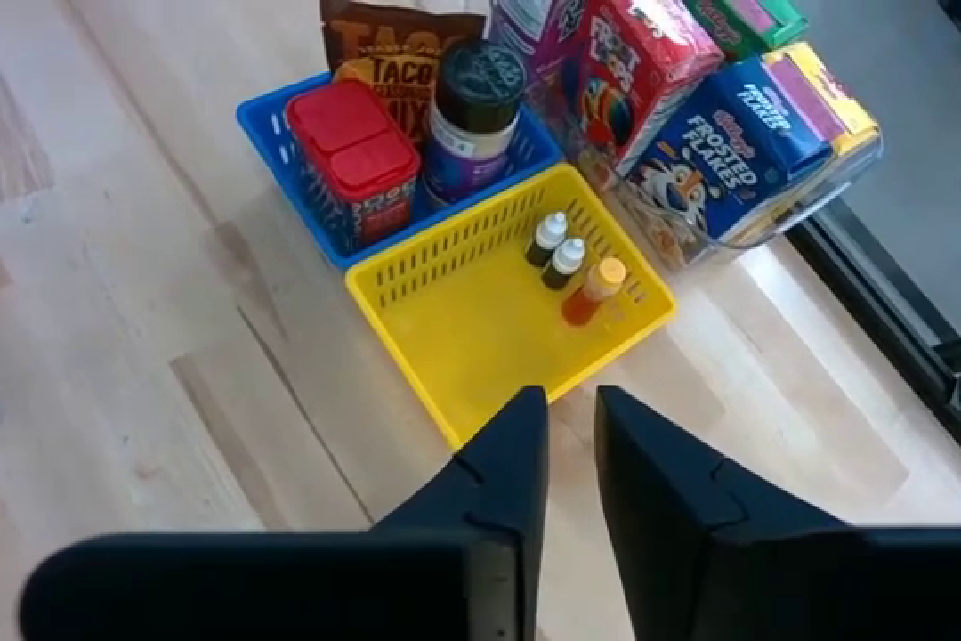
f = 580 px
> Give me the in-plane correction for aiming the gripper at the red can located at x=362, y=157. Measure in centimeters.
Aiming the tool tip at the red can located at x=362, y=157 without moving forward requires 9.3 centimeters to the left and 2.9 centimeters up.
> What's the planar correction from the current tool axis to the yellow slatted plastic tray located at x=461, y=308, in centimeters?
The sideways and vertical offset from the gripper's axis to the yellow slatted plastic tray located at x=461, y=308 is 5.2 centimeters to the left and 6.5 centimeters down.
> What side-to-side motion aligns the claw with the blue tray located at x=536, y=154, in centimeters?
The off-center distance of the blue tray located at x=536, y=154 from the gripper centerline is 0.6 centimeters to the left.
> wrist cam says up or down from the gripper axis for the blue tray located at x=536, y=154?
In my own camera frame, to point at the blue tray located at x=536, y=154 I have to go up.
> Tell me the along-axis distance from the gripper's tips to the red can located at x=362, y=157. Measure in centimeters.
The along-axis distance from the fingertips to the red can located at x=362, y=157 works out to 20.0 centimeters.
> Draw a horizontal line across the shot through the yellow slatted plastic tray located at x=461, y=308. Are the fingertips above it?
No.
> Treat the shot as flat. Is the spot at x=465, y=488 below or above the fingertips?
The spot at x=465, y=488 appears below the fingertips in the shot.
